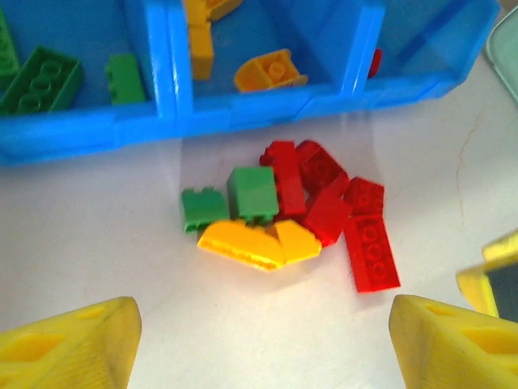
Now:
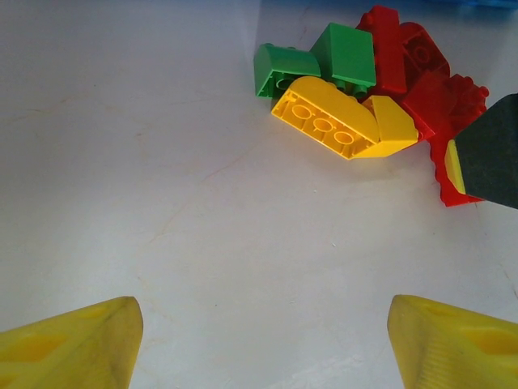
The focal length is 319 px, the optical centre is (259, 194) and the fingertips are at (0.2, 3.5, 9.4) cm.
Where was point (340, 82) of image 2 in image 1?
[248, 217]
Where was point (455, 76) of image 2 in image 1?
[354, 179]
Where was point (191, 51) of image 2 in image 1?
[124, 205]
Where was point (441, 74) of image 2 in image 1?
[340, 183]
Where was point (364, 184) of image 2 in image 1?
[285, 290]
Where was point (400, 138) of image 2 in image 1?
[302, 255]
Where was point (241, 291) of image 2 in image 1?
out of view
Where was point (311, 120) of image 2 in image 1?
[229, 251]
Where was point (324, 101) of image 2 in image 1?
[233, 240]
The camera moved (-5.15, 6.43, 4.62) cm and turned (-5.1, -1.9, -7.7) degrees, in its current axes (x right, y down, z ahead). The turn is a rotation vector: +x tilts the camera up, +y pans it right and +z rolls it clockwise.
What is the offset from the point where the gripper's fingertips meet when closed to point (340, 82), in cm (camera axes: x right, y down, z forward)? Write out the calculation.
In image 1: (248, 217)
Lens distortion: small
Corrected for the turn = (248, 217) rotated by (5.1, 1.9, 7.7) degrees = (258, 188)
Disparity in y = 188 - 82 = 106 px
Pixels from centre = 188 - 194 = -6 px
Depth = (focal length * move down - pixels from centre * move ahead) / disparity = (319 * 6.43 - (-6) * 4.62) / 106 = (2051.17 - (-27.72)) / 106 = 2078.89 / 106 = 19.6 cm
Right of the camera = (x - centre x) * depth / focal length = (340 - 259) * 19.6 / 319 = 5.0 cm
Down from the camera = (y - centre y) * depth / focal length = (82 - 194) * 19.6 / 319 = -6.9 cm
From the fingertips = (right, down, depth) - fingertips = (5.0, -6.9, 19.6) - (0.2, 3.5, 9.4) = (4.8, -10.4, 10.2) cm
Between the fingers? no
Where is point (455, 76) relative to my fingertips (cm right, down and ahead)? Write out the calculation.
In image 1: (354, 179)
Lens distortion: small
Corrected for the turn = (354, 179) rotated by (5.1, 1.9, 7.7) degrees = (369, 164)
Disparity in y = 164 - 76 = 88 px
Pixels from centre = 164 - 194 = -30 px
Depth = (focal length * move down - pixels from centre * move ahead) / disparity = (319 * 6.43 - (-30) * 4.62) / 88 = (2051.17 - (-138.6)) / 88 = 2189.77 / 88 = 24.9 cm
Right of the camera ~ 15.5 cm
Down from the camera ~ -9.3 cm
From the fingertips = (right, down, depth) - fingertips = (15.5, -9.3, 24.9) - (0.2, 3.5, 9.4) = (15.3, -12.8, 15.5) cm
Between the fingers? no
